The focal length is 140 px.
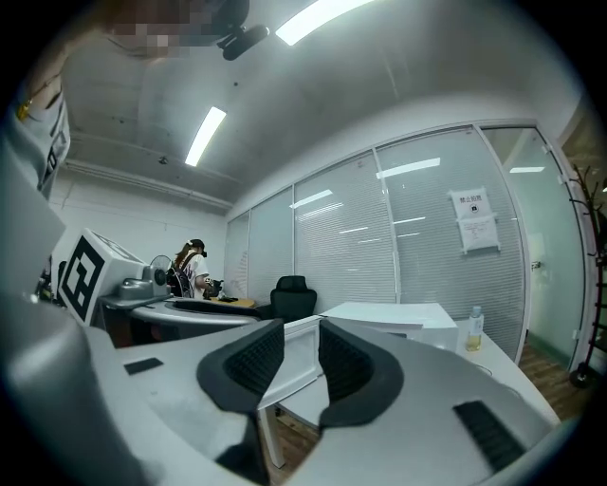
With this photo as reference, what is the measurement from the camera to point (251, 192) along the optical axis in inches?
99.21

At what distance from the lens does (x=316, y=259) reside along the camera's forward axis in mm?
1472

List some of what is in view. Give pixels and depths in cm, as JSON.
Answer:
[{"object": "person", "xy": [193, 271], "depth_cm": 99.3}, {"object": "microwave", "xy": [397, 318], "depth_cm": 38.1}]

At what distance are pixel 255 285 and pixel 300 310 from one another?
3.334 feet

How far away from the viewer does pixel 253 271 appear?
2.143 meters

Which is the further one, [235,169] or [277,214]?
[235,169]

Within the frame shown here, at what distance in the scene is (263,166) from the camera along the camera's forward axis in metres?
2.413

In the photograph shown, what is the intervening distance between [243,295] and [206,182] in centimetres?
255.8

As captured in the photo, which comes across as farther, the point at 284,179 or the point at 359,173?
the point at 284,179

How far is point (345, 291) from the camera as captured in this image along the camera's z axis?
48.50 inches

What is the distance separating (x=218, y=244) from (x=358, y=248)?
293.0cm

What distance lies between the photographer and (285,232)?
1.809 meters

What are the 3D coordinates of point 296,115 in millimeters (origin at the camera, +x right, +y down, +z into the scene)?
(-113, -2074, 1796)

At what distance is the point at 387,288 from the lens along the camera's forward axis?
3.335ft

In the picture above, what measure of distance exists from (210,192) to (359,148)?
3033 millimetres

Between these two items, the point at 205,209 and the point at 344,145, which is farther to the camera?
the point at 205,209

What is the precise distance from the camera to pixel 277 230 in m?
1.908

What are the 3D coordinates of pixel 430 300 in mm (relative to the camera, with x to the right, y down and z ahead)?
(918, 393, 800)
